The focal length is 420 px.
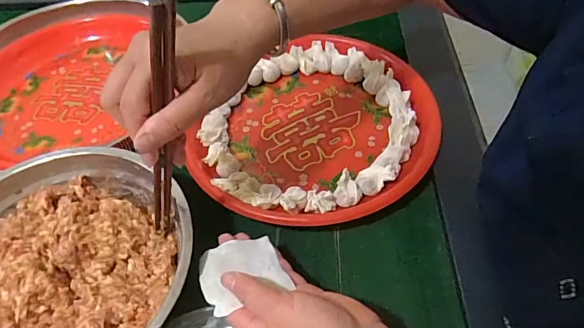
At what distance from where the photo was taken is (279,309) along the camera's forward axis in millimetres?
281

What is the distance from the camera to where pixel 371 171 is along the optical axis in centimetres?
44.0

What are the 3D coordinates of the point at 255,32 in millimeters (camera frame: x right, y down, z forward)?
(-27, -96, 310)

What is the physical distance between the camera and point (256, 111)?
1.748 feet

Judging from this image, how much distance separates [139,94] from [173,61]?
0.104 ft

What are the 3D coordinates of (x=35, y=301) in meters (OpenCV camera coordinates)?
(-0.202, 0.108, 0.334)

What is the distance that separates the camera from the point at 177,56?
0.278 metres

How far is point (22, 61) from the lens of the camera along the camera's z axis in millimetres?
604

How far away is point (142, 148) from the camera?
0.947 feet

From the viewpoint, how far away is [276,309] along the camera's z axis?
0.282 meters

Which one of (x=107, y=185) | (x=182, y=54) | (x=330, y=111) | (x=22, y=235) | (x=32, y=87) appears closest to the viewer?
(x=182, y=54)

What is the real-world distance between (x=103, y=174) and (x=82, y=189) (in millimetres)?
24

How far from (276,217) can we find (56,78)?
40.5cm

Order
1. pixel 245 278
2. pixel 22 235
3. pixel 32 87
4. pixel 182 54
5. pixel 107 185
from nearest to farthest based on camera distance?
pixel 182 54, pixel 245 278, pixel 22 235, pixel 107 185, pixel 32 87

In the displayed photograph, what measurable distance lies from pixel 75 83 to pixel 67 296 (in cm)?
34.7

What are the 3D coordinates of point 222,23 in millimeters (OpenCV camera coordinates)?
(-51, -104, 312)

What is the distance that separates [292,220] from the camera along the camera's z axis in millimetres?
401

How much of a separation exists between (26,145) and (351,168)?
1.284 ft

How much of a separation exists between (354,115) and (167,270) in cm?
28.1

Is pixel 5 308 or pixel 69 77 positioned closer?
pixel 5 308

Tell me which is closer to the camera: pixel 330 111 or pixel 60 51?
pixel 330 111

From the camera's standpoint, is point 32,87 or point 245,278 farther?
point 32,87

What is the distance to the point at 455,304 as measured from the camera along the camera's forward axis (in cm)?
37.2
